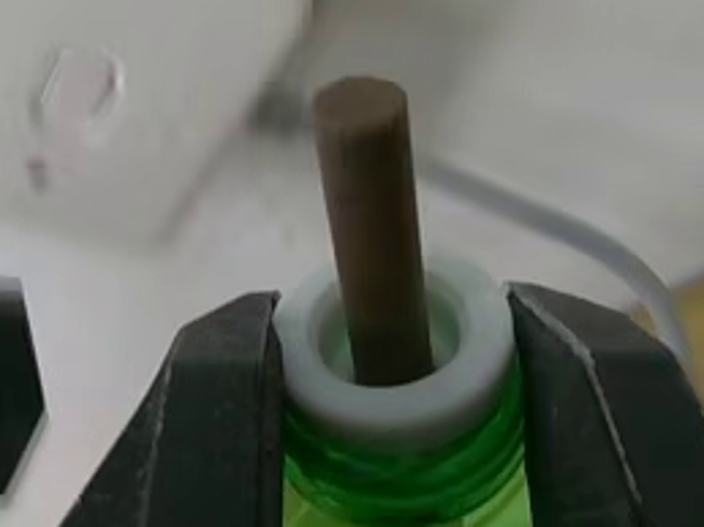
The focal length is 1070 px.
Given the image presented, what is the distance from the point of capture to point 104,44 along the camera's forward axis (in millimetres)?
211

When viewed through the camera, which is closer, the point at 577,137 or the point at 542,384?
the point at 542,384

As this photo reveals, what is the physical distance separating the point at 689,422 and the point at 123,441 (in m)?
0.039

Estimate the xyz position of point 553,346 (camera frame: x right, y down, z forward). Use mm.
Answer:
(16, 7, 88)

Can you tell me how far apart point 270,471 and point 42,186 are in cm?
17.9

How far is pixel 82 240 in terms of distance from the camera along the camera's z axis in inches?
9.90

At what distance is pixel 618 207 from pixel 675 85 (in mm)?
50

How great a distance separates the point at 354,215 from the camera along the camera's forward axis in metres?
0.084

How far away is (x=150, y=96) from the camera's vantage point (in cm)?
22.3

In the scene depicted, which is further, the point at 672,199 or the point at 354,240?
the point at 672,199

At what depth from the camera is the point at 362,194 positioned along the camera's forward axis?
8.2 centimetres

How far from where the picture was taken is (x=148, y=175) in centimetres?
24.0

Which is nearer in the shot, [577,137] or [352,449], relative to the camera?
[352,449]

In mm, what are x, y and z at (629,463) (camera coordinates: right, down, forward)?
(18, 13, 71)

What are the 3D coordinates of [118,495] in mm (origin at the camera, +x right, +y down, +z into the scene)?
(-15, 15, 70)

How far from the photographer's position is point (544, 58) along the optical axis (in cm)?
25.1

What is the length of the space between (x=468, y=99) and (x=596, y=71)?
31mm

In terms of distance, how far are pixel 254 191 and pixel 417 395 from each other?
166 millimetres

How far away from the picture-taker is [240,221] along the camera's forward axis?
256 mm

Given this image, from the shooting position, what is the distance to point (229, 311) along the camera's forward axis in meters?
0.093
